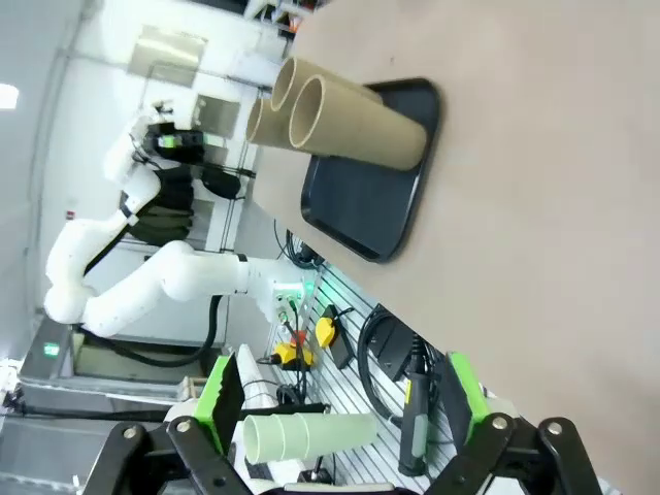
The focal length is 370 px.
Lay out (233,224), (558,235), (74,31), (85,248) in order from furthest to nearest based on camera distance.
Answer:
(233,224), (74,31), (85,248), (558,235)

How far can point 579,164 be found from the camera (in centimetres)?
27.4

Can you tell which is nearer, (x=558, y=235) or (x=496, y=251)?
(x=558, y=235)

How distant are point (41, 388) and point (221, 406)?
12.303 feet

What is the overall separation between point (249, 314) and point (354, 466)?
334.7cm

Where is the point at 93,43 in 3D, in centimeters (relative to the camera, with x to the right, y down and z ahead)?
(-254.8, -229.7, 290.5)

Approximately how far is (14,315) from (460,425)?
4.371 m

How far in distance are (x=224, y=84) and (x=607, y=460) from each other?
4319mm

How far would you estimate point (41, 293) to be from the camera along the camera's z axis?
345.8 centimetres

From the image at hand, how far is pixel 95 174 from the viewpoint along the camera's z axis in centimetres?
339.8

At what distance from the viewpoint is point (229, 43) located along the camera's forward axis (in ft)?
11.716

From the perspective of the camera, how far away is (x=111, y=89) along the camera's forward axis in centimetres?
318.8

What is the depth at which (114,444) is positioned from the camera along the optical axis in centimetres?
7.7

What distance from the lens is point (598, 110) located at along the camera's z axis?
0.254 m

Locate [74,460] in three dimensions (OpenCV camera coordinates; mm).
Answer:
(-2214, 1718, 2318)

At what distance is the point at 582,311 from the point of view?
26.1cm

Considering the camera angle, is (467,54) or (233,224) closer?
(467,54)

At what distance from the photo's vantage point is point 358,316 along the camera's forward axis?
810mm

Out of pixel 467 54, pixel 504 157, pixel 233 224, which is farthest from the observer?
pixel 233 224

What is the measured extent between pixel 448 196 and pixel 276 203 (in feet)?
1.859

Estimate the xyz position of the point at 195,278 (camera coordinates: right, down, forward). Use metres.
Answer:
(-0.324, 0.045, 0.841)

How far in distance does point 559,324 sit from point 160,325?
462.8cm

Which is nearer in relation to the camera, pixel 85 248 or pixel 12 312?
pixel 85 248
